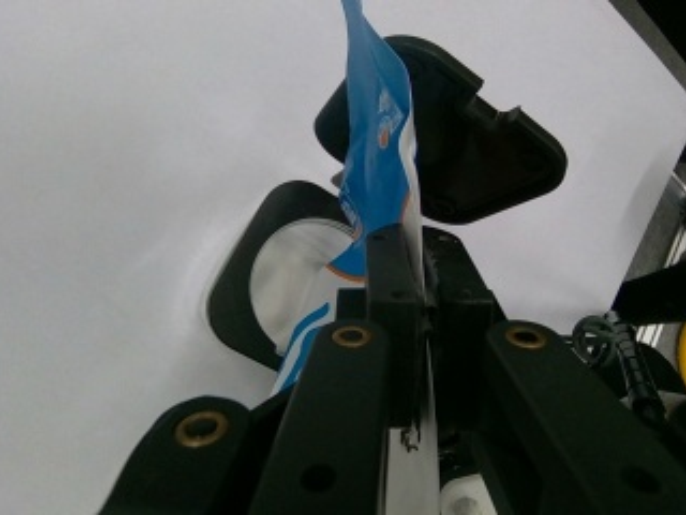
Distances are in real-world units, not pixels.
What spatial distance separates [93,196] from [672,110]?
0.46m

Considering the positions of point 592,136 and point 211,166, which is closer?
point 211,166

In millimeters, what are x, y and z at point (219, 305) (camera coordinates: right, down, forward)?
(-46, 18, 175)

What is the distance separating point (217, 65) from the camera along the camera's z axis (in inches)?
10.51

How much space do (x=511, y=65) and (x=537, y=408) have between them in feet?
1.11

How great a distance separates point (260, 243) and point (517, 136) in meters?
0.10

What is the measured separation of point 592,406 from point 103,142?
253mm

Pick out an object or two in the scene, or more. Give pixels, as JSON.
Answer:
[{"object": "packet", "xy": [380, 162]}]

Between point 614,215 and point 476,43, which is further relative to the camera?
point 614,215

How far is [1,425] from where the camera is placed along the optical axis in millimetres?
216

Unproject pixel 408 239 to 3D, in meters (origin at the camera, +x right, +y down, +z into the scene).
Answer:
(0.016, -0.004, 0.115)

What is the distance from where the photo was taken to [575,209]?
347 millimetres

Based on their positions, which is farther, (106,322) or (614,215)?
(614,215)

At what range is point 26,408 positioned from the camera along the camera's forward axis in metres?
0.22

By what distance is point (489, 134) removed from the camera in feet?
0.47

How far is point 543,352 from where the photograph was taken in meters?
0.07

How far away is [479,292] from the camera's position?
8.5cm

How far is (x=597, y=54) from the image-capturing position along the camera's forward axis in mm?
371
